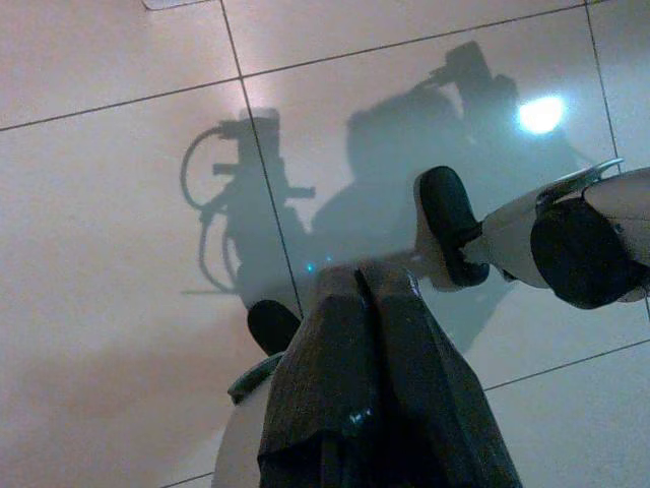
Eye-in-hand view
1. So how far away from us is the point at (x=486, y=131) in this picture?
about 646 mm
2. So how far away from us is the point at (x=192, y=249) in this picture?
about 607 mm
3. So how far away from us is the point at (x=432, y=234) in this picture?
about 650 mm
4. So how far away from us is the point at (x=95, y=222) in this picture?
about 585 mm
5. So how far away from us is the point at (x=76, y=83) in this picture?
about 566 mm
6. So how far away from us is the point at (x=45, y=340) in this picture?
about 592 mm
